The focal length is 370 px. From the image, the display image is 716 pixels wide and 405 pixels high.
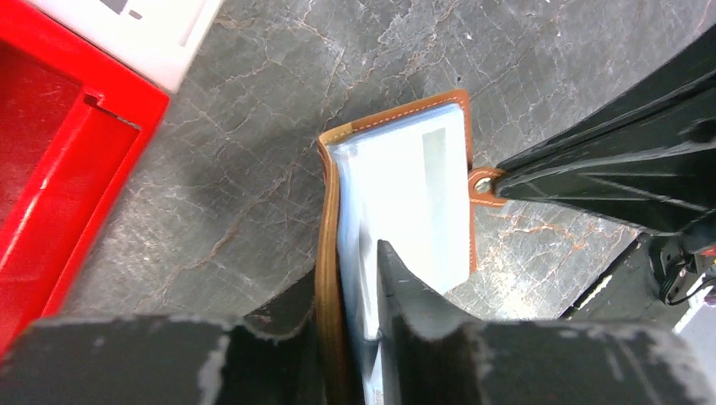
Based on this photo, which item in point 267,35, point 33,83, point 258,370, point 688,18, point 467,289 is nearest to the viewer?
point 258,370

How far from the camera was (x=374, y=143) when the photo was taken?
0.445 feet

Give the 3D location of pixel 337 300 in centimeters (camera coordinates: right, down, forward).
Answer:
(-0.7, 2.5, 9.4)

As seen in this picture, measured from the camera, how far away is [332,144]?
133mm

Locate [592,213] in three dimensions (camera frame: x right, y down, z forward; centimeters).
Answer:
(10.8, 0.5, 17.1)

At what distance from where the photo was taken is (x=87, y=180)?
0.119 metres

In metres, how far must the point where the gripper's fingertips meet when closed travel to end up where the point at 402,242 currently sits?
0.024

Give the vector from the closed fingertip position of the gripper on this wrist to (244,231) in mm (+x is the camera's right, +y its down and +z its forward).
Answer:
(-57, -5, 30)

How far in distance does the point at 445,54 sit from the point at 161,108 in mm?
156

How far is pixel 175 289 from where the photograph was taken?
0.170m

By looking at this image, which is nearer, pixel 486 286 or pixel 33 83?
pixel 33 83

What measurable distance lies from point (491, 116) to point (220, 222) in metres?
0.175

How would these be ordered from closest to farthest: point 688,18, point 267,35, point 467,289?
1. point 267,35
2. point 467,289
3. point 688,18

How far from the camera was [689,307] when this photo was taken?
36.9 centimetres

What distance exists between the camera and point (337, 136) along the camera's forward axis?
0.140m

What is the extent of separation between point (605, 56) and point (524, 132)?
99mm

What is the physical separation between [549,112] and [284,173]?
0.191 metres

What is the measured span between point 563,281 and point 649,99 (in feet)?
0.620

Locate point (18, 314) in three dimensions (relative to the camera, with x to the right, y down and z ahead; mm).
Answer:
(-112, 36, 118)

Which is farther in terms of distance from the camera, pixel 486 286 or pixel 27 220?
pixel 486 286

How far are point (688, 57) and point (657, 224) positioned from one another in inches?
2.83

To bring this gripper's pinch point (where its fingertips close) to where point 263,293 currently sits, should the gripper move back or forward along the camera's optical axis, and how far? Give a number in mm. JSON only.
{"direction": "forward", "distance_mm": 38}

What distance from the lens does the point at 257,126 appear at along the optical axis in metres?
0.175

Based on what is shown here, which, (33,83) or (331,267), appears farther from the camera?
(33,83)

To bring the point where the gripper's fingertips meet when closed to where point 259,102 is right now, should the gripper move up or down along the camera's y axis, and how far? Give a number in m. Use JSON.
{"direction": "up", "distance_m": 0.067}

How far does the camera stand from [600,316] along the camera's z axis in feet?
1.021

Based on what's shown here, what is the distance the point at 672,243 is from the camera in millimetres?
328
